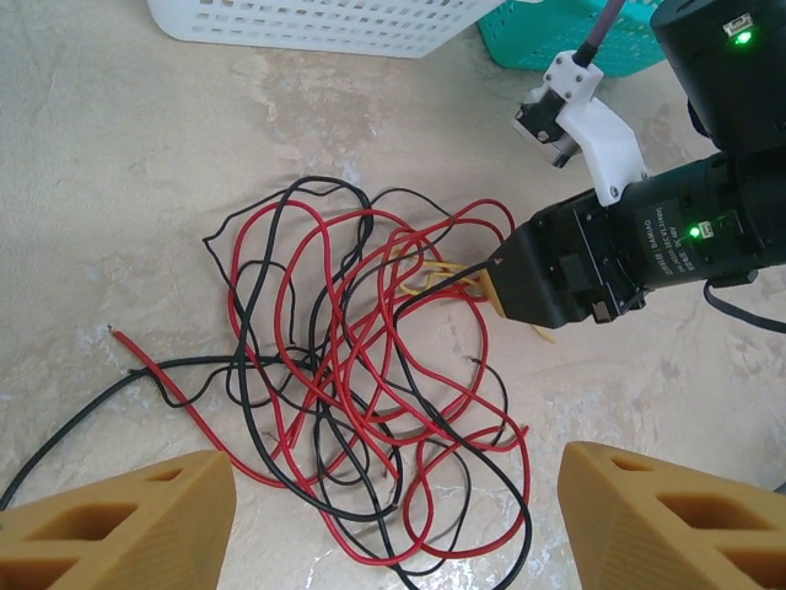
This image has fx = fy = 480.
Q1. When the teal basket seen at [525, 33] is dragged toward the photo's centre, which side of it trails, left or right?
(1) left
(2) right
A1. (2) right

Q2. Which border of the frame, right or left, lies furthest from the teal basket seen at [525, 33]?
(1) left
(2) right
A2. (1) left

